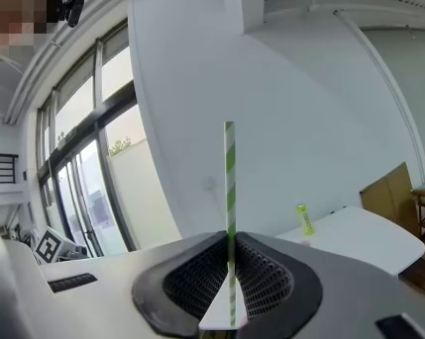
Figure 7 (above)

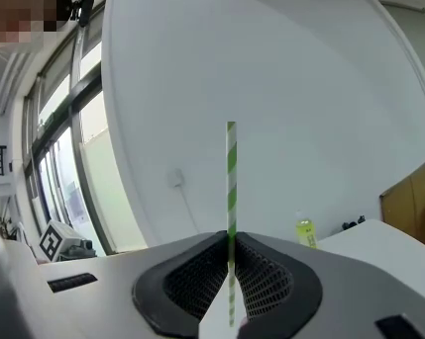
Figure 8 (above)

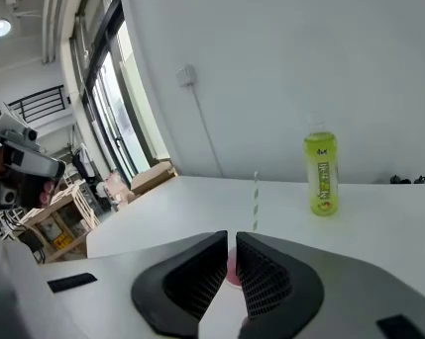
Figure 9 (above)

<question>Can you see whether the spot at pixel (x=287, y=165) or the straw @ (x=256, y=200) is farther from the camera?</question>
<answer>The spot at pixel (x=287, y=165)</answer>
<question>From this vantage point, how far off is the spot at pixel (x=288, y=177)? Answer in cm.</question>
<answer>57.0 cm</answer>
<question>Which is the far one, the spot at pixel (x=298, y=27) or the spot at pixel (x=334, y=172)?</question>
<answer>The spot at pixel (x=298, y=27)</answer>
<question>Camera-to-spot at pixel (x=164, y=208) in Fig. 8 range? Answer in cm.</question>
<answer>84.7 cm</answer>
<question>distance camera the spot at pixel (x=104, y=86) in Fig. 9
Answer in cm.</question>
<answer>186.5 cm</answer>
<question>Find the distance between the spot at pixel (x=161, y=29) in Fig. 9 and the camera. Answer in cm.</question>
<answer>57.7 cm</answer>
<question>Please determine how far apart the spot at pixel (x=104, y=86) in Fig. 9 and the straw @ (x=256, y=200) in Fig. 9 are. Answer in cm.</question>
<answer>265.0 cm</answer>
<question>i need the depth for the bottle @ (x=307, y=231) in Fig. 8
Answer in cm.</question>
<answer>40.9 cm</answer>
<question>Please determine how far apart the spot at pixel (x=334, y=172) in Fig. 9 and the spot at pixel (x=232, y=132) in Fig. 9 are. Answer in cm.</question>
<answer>46.4 cm</answer>
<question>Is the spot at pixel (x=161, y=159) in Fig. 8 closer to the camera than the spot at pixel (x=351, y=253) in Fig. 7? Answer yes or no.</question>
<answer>No</answer>
